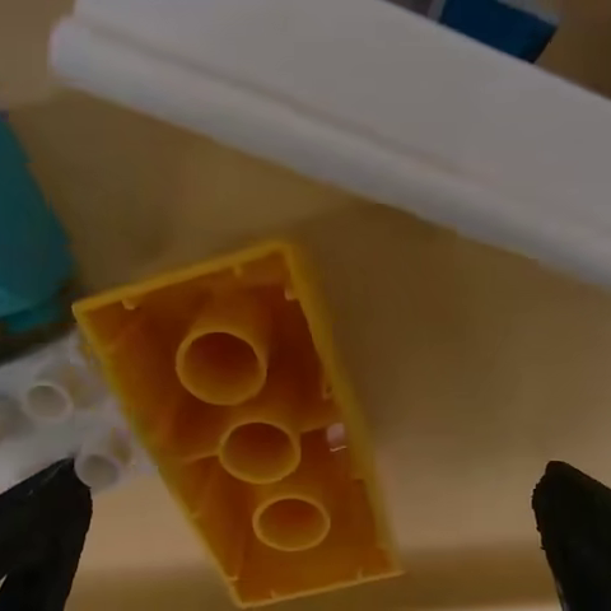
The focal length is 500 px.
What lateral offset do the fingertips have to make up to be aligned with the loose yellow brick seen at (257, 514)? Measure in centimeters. left by 0.9
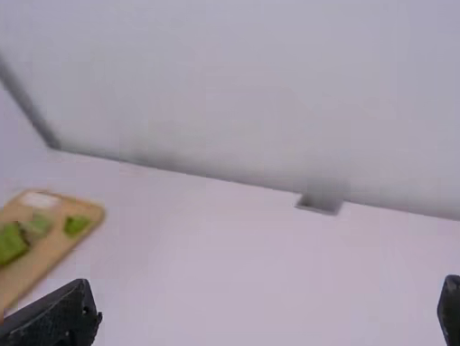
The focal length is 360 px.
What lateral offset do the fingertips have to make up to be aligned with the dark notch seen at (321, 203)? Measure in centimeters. right by 8.1
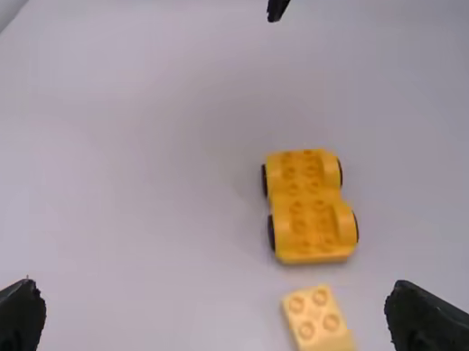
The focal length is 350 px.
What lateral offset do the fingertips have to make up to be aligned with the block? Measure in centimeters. right by 6.4
